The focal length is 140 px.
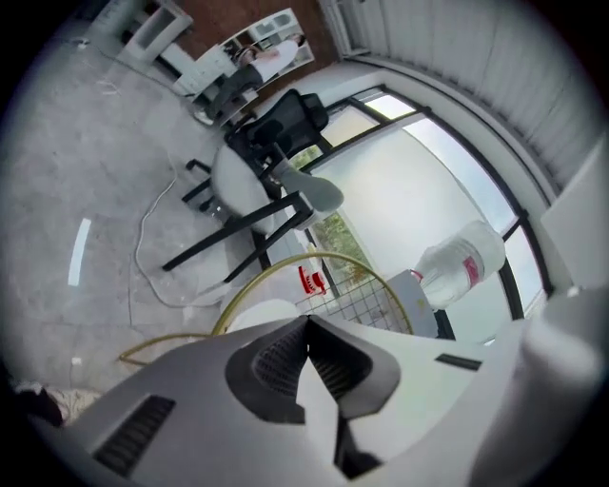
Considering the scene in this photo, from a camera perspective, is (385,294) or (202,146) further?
(202,146)

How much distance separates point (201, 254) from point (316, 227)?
1.065 metres

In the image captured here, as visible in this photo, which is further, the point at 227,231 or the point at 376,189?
the point at 376,189

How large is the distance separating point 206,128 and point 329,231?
188.3cm

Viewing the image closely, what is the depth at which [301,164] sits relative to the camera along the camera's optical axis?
1.656 m

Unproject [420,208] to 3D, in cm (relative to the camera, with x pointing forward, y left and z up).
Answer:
(105.8, -103.7, 30.3)

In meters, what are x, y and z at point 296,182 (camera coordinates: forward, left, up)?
(0.766, 0.043, 0.340)

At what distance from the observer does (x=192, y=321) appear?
0.505 m

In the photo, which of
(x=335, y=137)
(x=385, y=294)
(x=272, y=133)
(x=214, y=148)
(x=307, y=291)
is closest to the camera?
(x=385, y=294)

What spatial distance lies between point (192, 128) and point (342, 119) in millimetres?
1895

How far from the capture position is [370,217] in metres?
1.233

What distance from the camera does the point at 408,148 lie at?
1.184m

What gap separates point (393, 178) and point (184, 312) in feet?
6.063

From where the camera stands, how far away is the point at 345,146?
1.378 metres

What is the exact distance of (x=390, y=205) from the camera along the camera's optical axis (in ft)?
3.853

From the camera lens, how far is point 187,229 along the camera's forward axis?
0.701m

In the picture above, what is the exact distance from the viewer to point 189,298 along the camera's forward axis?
551 mm

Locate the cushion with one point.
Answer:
(263, 314)
